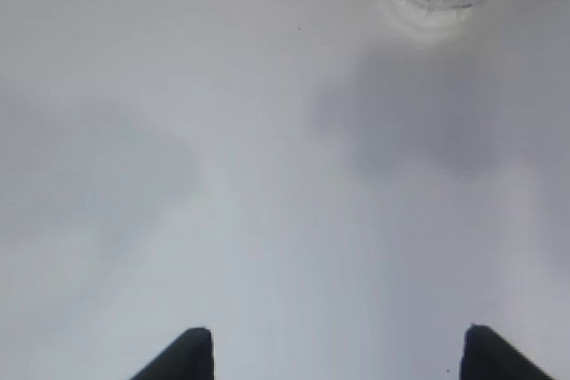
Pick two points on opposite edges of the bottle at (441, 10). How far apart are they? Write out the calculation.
Actual span ≈ 5.1 cm
Edge pixels: (386, 10), (482, 10)
Span in the image = 482 - 386 = 96 px
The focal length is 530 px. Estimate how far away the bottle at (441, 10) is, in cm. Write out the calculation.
Depth = focal length · actual span / span in the image = 530 · 5.1 / 96 = 28.2 cm
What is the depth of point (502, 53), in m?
0.284
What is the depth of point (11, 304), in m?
0.269
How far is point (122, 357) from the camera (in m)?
0.275
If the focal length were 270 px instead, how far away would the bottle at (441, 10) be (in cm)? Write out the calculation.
Depth = focal length · actual span / span in the image = 270 · 5.1 / 96 = 14.3 cm
